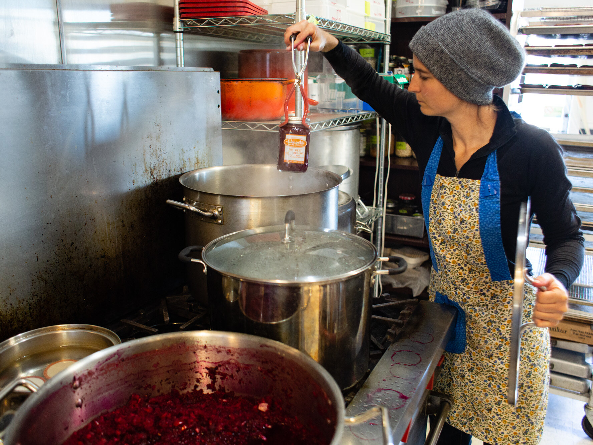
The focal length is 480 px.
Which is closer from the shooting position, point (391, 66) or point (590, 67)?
point (590, 67)

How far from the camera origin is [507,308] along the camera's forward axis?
53.6 inches

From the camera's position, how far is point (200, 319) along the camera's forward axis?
1.27 metres

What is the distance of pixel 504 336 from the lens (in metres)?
1.38

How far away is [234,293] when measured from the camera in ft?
2.87

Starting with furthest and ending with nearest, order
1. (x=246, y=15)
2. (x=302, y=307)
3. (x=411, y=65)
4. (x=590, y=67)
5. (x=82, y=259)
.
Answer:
(x=411, y=65) → (x=590, y=67) → (x=246, y=15) → (x=82, y=259) → (x=302, y=307)

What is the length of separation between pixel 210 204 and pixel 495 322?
2.89 feet

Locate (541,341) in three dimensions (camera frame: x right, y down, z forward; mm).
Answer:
(721, 349, 1403)

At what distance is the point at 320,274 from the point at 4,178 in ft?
2.28

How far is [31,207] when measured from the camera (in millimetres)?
1074

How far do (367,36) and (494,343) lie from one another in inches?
75.6

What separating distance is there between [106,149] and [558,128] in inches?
203

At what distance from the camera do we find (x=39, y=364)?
3.09 ft

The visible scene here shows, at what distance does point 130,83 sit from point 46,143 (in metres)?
0.30

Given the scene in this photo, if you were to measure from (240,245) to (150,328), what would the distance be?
1.11 feet

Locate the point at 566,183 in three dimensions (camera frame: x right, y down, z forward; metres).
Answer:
(0.69, -0.10, 1.22)

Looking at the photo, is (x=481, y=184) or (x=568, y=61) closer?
(x=481, y=184)

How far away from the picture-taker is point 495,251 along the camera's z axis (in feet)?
4.30

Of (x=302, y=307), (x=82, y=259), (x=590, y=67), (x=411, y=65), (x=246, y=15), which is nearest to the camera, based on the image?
(x=302, y=307)

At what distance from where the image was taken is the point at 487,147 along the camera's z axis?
1.28 meters

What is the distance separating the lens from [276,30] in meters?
2.34

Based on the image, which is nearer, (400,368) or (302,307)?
(302,307)

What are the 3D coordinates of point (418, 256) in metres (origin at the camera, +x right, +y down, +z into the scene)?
(0.86, 0.24, 3.36)
